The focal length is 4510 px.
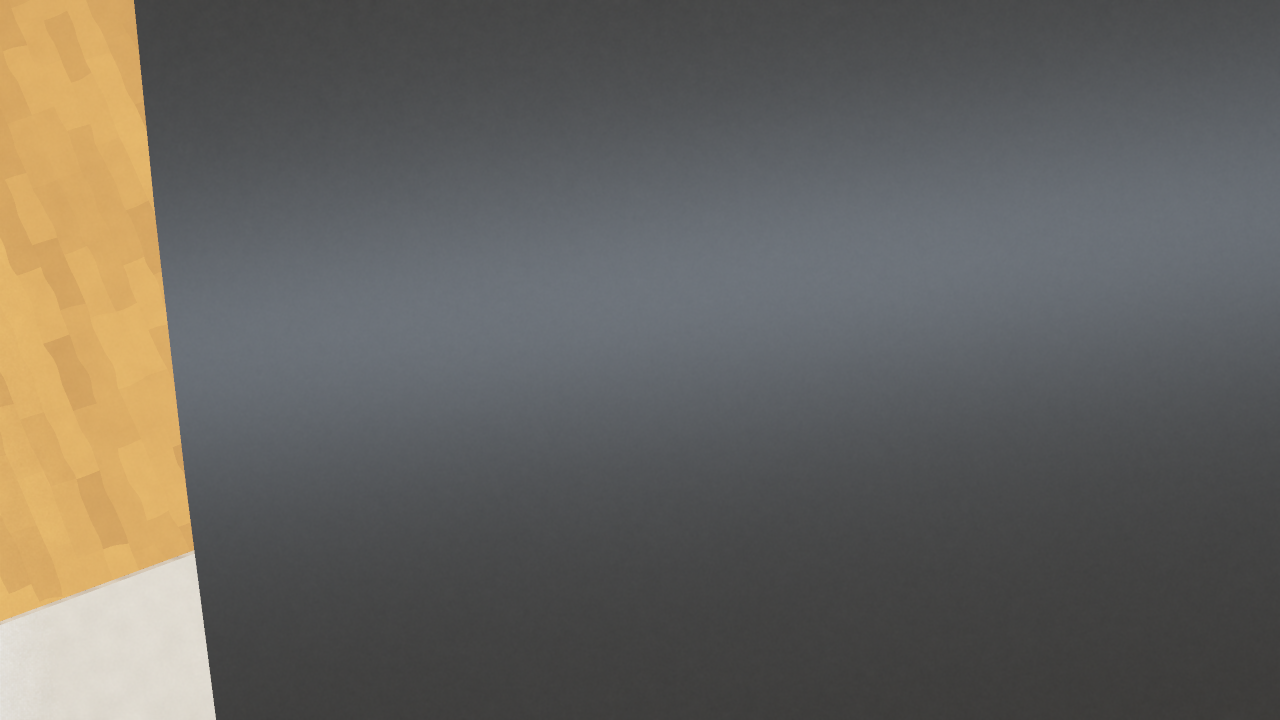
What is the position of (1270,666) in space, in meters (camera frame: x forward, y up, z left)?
(0.399, -0.027, -0.056)

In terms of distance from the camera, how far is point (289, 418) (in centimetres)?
37.9

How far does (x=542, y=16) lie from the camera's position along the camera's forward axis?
0.389 metres

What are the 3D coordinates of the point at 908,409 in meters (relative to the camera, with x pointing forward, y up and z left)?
(0.382, -0.004, -0.023)

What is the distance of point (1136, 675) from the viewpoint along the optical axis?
0.397 metres

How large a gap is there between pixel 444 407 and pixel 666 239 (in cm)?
2.4

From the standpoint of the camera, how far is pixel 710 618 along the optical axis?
0.388 meters

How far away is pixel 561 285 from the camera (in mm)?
381

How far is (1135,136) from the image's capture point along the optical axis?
1.264ft

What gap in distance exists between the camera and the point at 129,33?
2187mm

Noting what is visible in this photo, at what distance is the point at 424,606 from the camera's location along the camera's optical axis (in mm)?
384

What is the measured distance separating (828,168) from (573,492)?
3.5 centimetres

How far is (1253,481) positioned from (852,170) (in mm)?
44

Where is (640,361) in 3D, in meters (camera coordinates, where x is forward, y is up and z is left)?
(0.381, 0.000, 0.000)

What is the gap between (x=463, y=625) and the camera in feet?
1.264

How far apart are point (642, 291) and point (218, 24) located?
4.4cm

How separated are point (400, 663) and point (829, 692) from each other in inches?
1.49

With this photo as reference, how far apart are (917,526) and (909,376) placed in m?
0.014
